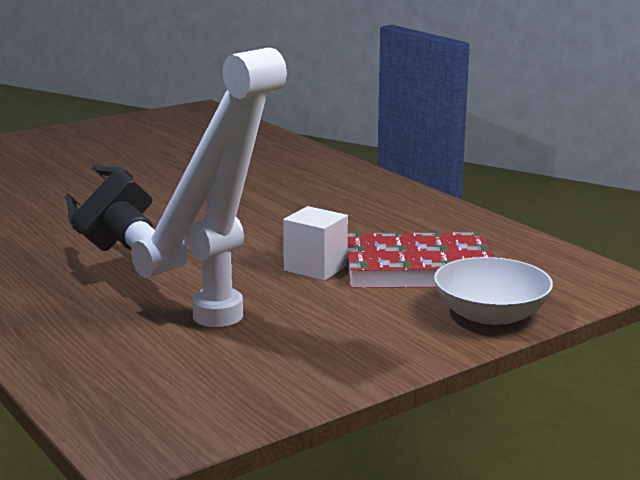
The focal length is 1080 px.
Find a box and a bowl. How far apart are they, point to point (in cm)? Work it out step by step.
Box: at (315, 242), depth ~ 161.3 cm
Bowl: at (493, 288), depth ~ 156.7 cm
Difference in the image plane ~ 26.7 cm
Depth difference = 161.3 - 156.7 = 4.6 cm
Distance = sqrt(difference in the image plane**2 + depth difference**2) = sqrt(26.7**2 + 4.6**2) = 27.1 cm
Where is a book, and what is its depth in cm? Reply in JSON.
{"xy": [407, 257], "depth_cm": 163.7}
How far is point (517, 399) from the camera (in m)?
2.502
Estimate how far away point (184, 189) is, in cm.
140.3
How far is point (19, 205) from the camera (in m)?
1.939
